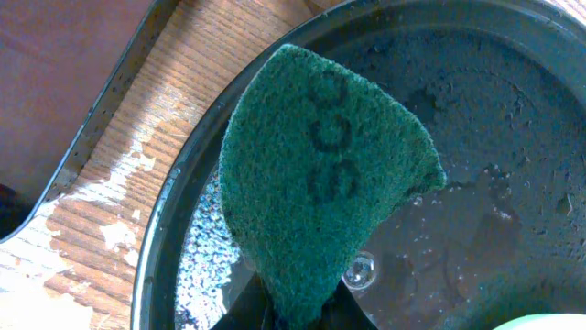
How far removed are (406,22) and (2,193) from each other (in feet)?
0.70

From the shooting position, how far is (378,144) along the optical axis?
72 millimetres

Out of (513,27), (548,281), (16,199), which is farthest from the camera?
(548,281)

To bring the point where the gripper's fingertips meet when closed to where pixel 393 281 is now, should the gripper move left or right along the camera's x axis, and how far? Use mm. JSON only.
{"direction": "right", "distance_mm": 62}

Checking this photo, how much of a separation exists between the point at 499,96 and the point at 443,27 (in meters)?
0.06

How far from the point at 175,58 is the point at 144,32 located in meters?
0.02

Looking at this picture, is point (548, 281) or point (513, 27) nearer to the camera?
point (513, 27)

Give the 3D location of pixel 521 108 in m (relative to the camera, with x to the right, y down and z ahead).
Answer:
(0.149, -0.038, 0.194)

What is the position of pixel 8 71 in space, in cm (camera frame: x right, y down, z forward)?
(-12.5, -4.1, 12.9)

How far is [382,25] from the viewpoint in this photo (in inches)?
6.25

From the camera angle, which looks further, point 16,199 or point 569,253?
point 569,253

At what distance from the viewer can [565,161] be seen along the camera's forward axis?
0.21m

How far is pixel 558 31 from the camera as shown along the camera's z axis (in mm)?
175

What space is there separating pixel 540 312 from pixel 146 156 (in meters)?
0.28

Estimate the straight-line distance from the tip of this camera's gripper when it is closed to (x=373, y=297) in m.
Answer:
0.11

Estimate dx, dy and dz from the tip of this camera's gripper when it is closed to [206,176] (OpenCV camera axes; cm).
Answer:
(-4.3, -2.8, 5.0)

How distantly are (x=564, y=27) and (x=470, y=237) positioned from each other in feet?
0.45

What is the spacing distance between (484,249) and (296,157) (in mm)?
191

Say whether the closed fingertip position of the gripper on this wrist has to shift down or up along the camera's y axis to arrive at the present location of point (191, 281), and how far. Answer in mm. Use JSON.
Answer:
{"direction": "down", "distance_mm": 26}

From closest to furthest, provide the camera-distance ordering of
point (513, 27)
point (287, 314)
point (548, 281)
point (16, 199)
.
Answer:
point (287, 314), point (16, 199), point (513, 27), point (548, 281)

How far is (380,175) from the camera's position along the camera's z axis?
7.2 cm

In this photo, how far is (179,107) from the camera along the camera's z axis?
149 mm

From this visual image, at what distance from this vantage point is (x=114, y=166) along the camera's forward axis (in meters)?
0.14

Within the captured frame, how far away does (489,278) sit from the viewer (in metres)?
0.20

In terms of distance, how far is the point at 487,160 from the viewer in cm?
19.2

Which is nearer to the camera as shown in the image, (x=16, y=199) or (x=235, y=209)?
(x=235, y=209)

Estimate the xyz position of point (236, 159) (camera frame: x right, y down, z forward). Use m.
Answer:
(-0.014, -0.002, 0.071)
